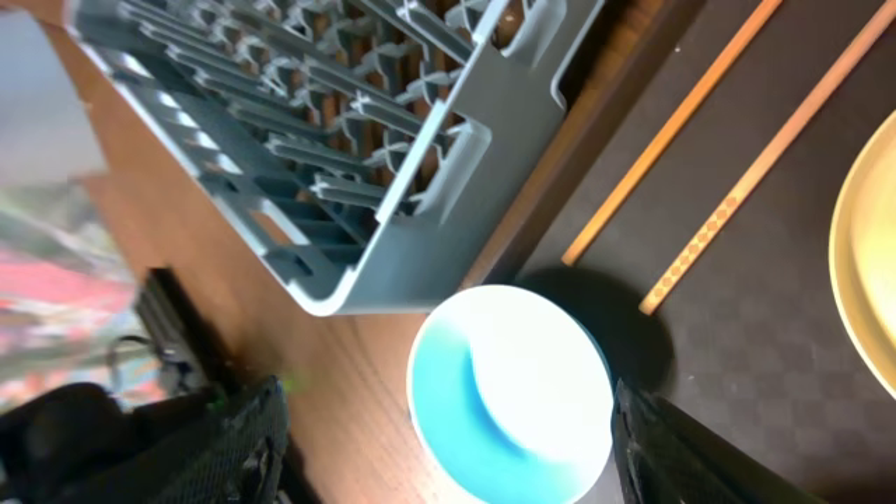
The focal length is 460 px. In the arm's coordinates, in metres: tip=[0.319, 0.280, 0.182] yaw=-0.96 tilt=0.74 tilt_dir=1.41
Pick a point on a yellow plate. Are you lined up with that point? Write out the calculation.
Yellow plate: at (863, 226)
Going straight down, the gripper lands at: (629, 331)
Offset right in the image ≈ 0.097 m
Offset up in the image ≈ 0.053 m
Image right, in the arm's axes = (cos(yaw), sin(yaw)) = (cos(-0.96), sin(-0.96)) = (0.574, -0.819)
Image up, in the arm's axes = (-sin(yaw), cos(yaw)) = (0.819, 0.574)
Move = offset right × image right + offset up × image up = 0.097 × (0.574, -0.819) + 0.053 × (0.819, 0.574) = (0.099, -0.049) m
Goal = tip + move = (0.319, 0.280) + (0.099, -0.049) = (0.418, 0.231) m
Distance to move = √(0.099² + (-0.049)²) = 0.110 m
Lined up (within 0.02 m)? 0.110 ≥ 0.02, so no
